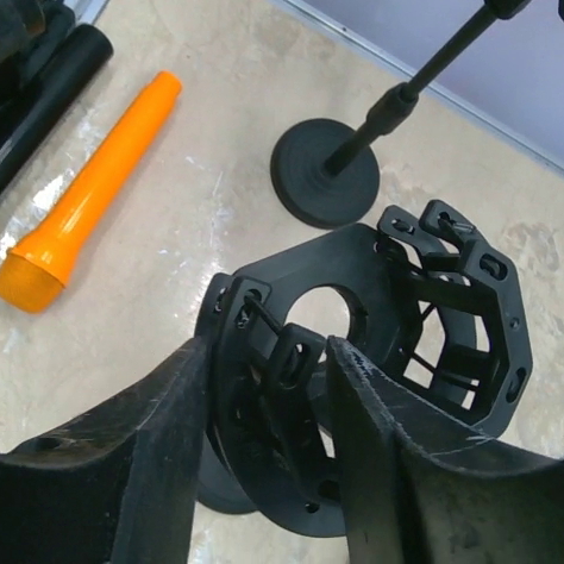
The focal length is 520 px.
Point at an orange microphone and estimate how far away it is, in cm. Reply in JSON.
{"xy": [33, 275], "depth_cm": 36.7}
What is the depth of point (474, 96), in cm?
61.2
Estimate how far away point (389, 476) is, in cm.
7.5
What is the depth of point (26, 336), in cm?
39.8
